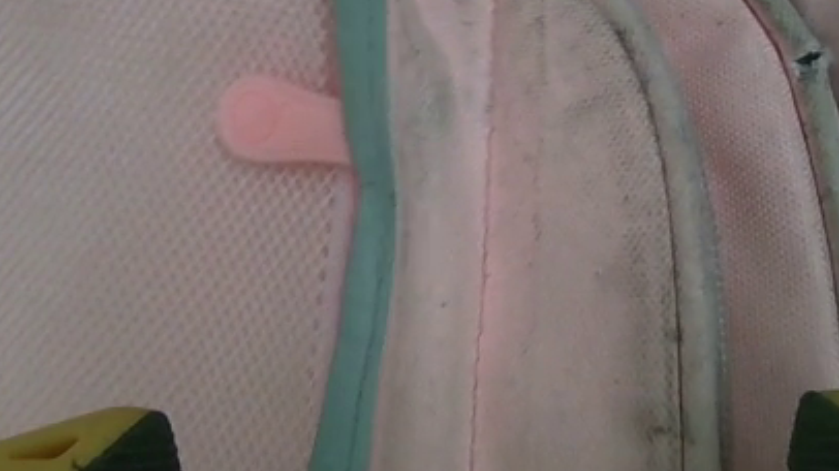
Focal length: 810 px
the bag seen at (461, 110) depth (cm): 12.0
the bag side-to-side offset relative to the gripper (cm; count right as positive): -0.2
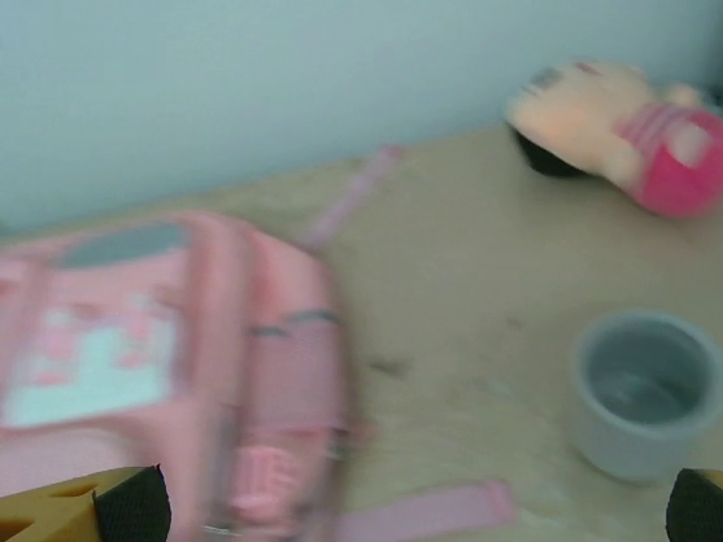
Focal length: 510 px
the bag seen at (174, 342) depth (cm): 33.6
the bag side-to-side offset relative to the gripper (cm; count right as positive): -16.0
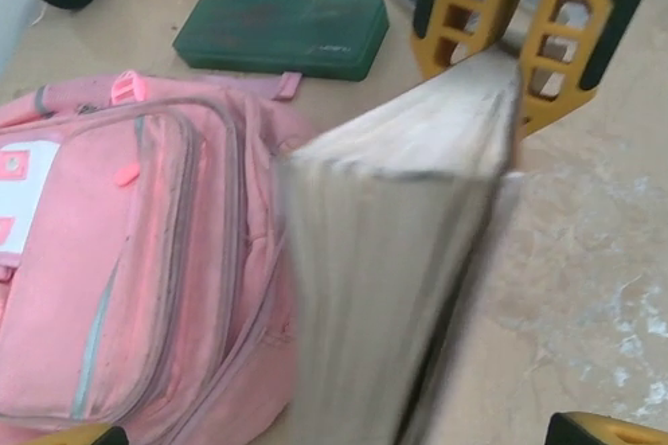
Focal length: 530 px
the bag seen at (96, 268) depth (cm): 34.6
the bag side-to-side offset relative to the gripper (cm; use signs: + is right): -15.6
